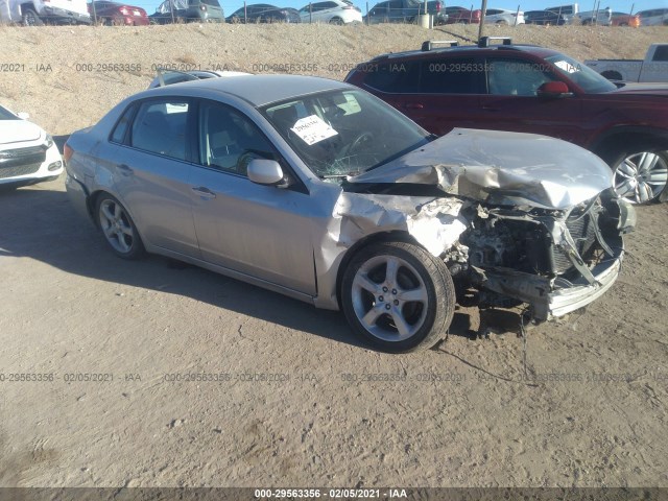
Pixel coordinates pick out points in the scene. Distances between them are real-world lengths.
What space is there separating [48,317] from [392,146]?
2.99m

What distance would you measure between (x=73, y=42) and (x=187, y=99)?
1678 cm

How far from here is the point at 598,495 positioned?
2.61 meters

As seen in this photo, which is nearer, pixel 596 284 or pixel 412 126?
pixel 596 284

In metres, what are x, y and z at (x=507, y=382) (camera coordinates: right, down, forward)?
(1.02, 0.78, 3.40)

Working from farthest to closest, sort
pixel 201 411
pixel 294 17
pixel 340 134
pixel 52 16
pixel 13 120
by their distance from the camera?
pixel 294 17, pixel 52 16, pixel 13 120, pixel 340 134, pixel 201 411

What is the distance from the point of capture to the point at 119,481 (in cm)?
281

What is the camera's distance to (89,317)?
14.6 ft

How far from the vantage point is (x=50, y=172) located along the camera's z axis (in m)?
8.40

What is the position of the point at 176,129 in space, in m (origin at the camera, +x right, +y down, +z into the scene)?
(-1.29, -0.99, 4.72)

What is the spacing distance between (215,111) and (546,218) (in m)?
2.56

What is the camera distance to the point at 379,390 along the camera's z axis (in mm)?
3393

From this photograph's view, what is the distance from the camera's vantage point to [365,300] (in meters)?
3.82

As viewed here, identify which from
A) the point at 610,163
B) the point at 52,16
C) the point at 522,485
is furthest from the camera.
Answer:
the point at 52,16

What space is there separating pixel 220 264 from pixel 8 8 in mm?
22372

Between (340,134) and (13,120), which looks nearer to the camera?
(340,134)

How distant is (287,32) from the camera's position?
22328mm

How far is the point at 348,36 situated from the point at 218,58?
6215 millimetres

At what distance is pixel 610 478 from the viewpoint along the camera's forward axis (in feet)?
8.83

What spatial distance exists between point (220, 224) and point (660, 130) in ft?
15.9

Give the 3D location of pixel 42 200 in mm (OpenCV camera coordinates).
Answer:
(-3966, -674, 7840)

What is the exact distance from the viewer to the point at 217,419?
3223 millimetres

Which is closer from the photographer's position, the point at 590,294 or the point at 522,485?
the point at 522,485
